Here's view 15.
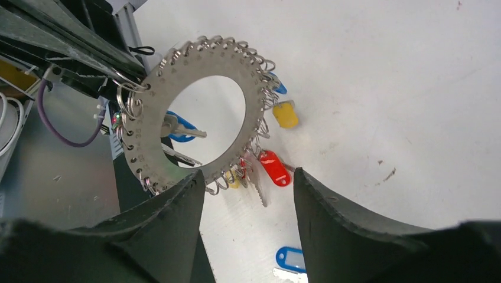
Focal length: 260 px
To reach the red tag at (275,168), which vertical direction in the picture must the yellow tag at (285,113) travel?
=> down
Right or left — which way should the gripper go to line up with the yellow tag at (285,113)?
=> right
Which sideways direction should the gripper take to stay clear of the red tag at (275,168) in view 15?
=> left
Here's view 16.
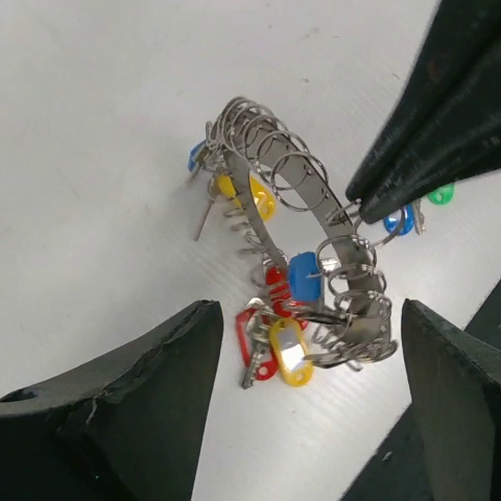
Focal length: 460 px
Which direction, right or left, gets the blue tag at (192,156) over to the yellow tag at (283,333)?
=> right
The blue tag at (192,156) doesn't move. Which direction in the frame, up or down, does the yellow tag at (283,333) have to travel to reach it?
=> up
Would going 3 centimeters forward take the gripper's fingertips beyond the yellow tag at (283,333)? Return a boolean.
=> false
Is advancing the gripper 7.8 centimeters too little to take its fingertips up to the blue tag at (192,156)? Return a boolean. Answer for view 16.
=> true
